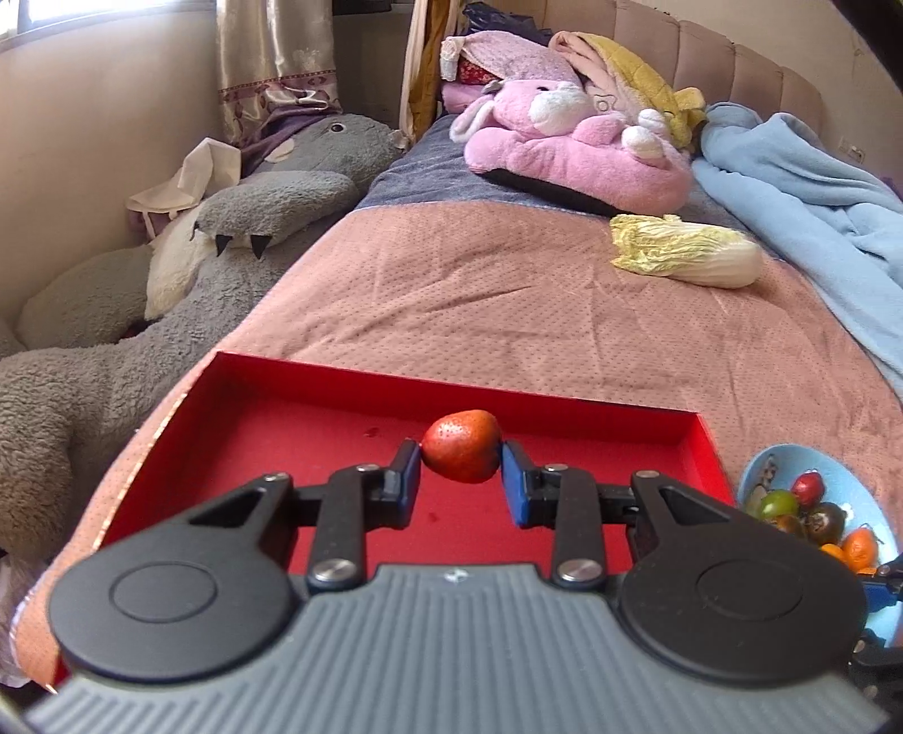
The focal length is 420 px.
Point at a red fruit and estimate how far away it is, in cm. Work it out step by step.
Pixel: (461, 446)
Edge pixels: (461, 411), (461, 482)
Size in the image = 482 - 411 = 71 px
Real size ≈ 2.6 cm
Distance from the camera = focal length · real size / size in the image = 420 · 2.6 / 71 = 15.4 cm
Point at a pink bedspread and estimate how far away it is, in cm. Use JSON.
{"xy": [508, 294], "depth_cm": 39.0}
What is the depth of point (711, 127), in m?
0.967
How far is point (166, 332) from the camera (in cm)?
59.8
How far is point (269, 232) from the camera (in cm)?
68.7
